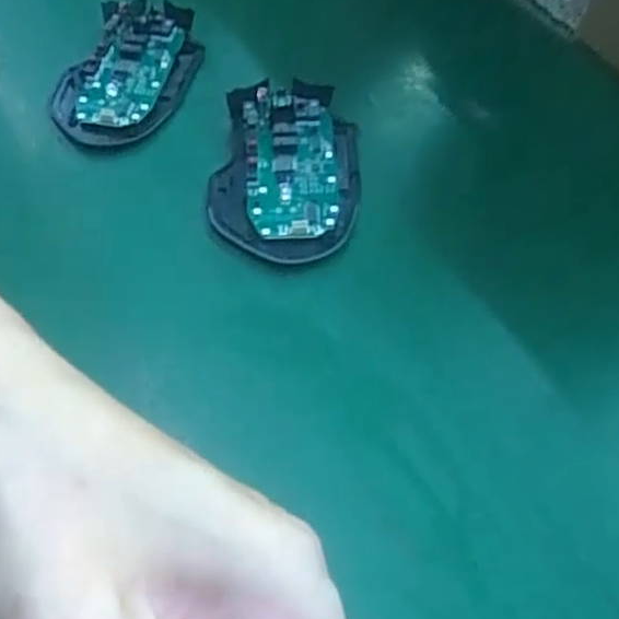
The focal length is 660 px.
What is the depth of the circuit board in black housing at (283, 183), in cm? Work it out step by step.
Edges: (293, 78), (293, 265)
Physical size: about 9.5 cm
Size in pixels = 265 - 78 = 187 px
Distance = focal length * physical size / size in pixels = 660 * 9.5 / 187 = 33.5 cm
